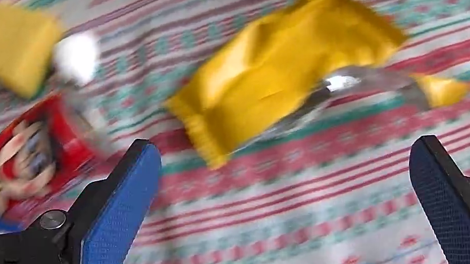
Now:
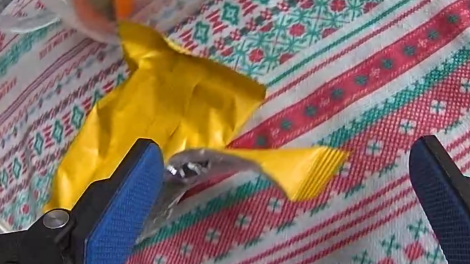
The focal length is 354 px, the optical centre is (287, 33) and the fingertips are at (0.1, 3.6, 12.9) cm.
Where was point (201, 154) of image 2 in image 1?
[364, 69]
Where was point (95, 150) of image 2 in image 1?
[244, 59]
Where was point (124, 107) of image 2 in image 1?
[287, 28]
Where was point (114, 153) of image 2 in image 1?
[263, 64]
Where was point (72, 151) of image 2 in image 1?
[220, 55]
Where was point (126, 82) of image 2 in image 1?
[293, 9]
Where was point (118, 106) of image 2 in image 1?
[280, 26]
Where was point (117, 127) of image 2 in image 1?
[274, 43]
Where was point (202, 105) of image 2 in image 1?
[353, 41]
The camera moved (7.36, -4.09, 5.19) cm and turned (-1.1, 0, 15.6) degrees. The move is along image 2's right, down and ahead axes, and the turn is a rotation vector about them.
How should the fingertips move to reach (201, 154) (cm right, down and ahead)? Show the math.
Same point in image 1: (364, 69)
Lens distortion: small
With the camera's turn undone = (364, 69) rotated by (1.1, 0, -15.6) degrees = (370, 40)
Shift in x = 370 − 201 = 169 px
Pixels from centre = 370 − 287 = 83 px
Depth = (focal length × move right − pixels from centre × move ahead) / shift = (354 × 7.36 − 83 × 5.19) / 169 = (2605.44 − 430.77) / 169 = 2174.67 / 169 = 12.9 cm
Right of the camera ≈ -3.3 cm
Down from the camera ≈ 4.7 cm
From the fingertips = (right, down, depth) − fingertips = (-3.3, 4.7, 12.9) − (0.1, 3.6, 12.9) = (-3.4, 1.1, 0.0) cm
Between the fingers? maybe
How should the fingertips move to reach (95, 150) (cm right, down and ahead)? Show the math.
Same point in image 1: (244, 59)
Lens distortion: too large to triangulate
Depth ≈ 14.2 cm
Right of the camera ≈ -9.0 cm
Down from the camera ≈ 5.5 cm
From the fingertips = (right, down, depth) − fingertips = (-9.0, 5.5, 14.2) − (0.1, 3.6, 12.9) = (-9.1, 1.9, 1.3) cm
Between the fingers? no
